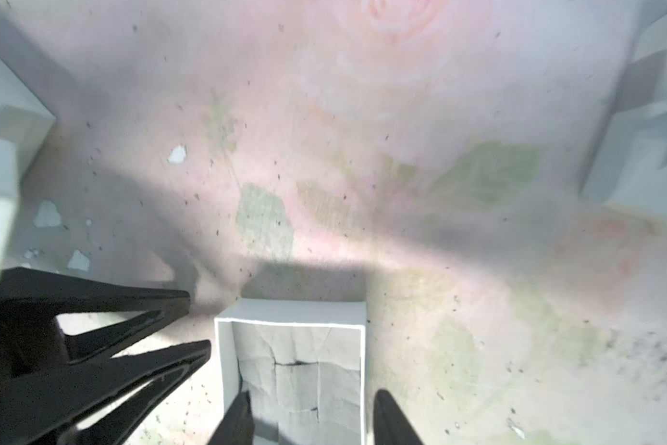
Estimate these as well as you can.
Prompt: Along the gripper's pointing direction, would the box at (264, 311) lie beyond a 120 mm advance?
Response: No

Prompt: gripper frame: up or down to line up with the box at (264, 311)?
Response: Down

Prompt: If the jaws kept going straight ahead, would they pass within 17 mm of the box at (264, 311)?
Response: No

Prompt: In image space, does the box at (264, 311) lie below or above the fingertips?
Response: Above

